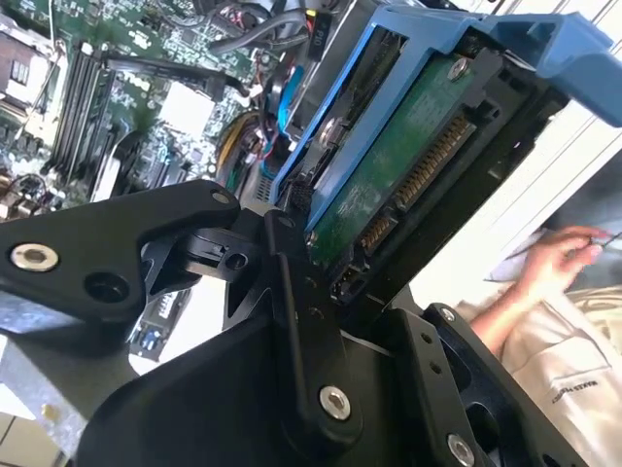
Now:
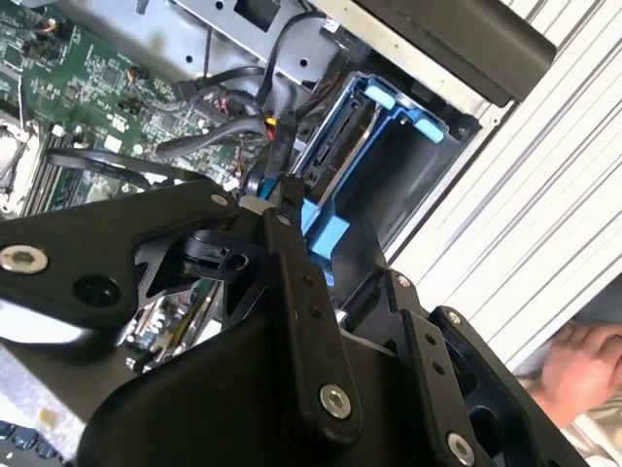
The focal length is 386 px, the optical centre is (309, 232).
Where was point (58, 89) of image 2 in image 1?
[81, 7]
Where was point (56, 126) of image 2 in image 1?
[85, 44]
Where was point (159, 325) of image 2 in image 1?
hidden
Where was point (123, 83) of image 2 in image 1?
[143, 0]
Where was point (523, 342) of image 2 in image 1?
[509, 238]
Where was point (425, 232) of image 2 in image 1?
hidden
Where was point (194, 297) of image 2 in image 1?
hidden
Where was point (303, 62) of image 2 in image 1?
out of view
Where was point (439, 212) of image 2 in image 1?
hidden
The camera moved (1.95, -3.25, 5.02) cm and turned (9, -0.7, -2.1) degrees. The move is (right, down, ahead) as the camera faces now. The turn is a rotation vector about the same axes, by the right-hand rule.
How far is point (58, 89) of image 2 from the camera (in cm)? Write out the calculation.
Match in image 1: (81, 7)
Lens distortion: small
Corrected for the turn = (81, 7) rotated by (-9, 0.7, 2.1) degrees = (111, 76)
Parallax in x = 111 - 58 = 53 px
Pixels from centre = 111 - 309 = -198 px
Depth = (focal length × move right - pixels from centre × move ahead) / parallax = (386 × 1.95 - (-198) × 5.02) / 53 = (752.7 - (-993.96)) / 53 = 1746.66 / 53 = 33.0 cm
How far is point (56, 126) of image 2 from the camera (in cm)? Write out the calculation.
Match in image 1: (85, 44)
Lens distortion: small
Corrected for the turn = (85, 44) rotated by (-9, 0.7, 2.1) degrees = (110, 108)
Parallax in x = 110 - 56 = 54 px
Pixels from centre = 110 - 309 = -199 px
Depth = (focal length × move right - pixels from centre × move ahead) / parallax = (386 × 1.95 - (-199) × 5.02) / 54 = (752.7 - (-998.98)) / 54 = 1751.68 / 54 = 32.4 cm
